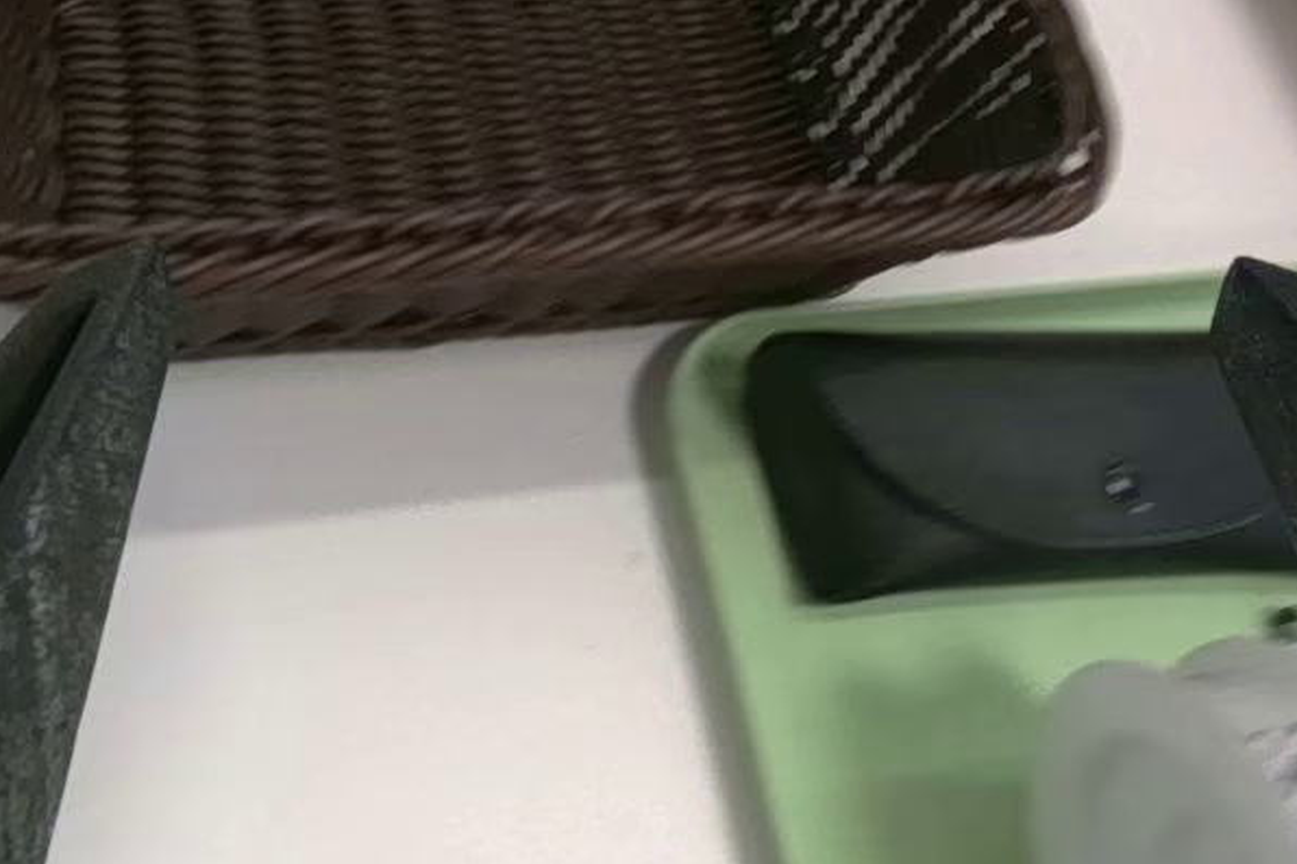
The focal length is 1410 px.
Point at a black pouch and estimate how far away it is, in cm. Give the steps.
Location: (976, 455)
Edge pixels: (1009, 336), (1025, 579)
Apparent span = √((1025 - 1009)² + (579 - 336)²) = 244 px
Physical span ≈ 6.5 cm
Distance = focal length × physical span / apparent span = 1410 × 6.5 / 244 = 37.6 cm
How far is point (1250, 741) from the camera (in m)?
0.27
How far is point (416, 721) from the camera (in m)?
0.34
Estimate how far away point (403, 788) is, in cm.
33.3
